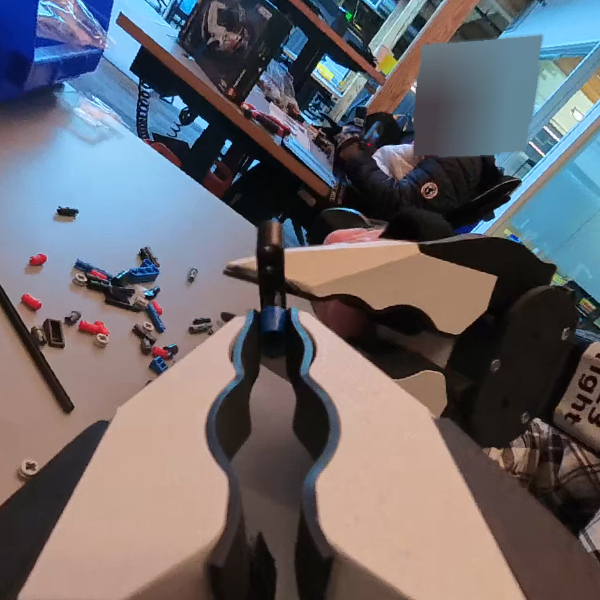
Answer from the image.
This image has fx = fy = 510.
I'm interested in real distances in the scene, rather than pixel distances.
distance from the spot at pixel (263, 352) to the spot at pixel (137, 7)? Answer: 424.8 centimetres or so.
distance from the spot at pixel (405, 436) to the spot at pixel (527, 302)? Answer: 13.8 centimetres or so.
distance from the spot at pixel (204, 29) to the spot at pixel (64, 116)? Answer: 142.1 centimetres or so.
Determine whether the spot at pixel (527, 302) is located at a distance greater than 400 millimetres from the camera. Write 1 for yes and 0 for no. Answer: 0
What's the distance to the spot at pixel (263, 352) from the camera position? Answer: Depth: 14.0 centimetres.
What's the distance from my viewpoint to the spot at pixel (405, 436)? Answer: The depth is 8.9 centimetres.
